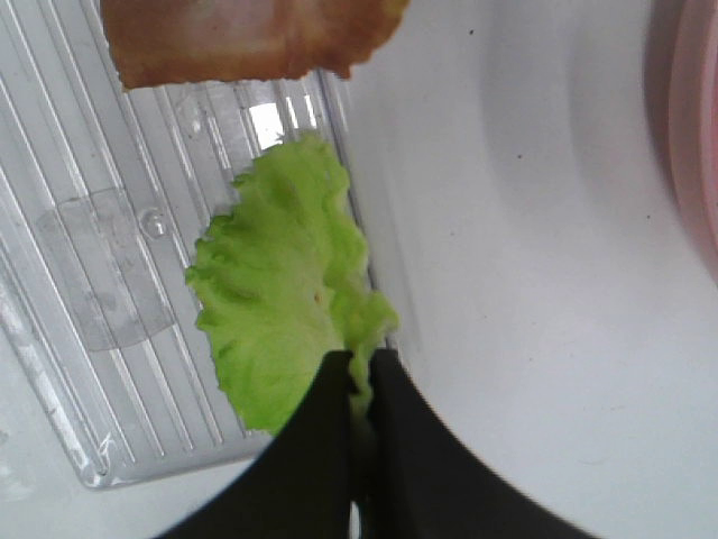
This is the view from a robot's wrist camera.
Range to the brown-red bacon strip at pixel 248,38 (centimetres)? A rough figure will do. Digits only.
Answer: 15
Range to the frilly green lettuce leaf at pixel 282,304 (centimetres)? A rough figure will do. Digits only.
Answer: 16
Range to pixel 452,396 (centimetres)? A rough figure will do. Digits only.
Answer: 20
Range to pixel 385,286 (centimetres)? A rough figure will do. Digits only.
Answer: 19
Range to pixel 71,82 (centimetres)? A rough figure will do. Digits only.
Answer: 16
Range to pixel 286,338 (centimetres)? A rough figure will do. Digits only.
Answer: 16
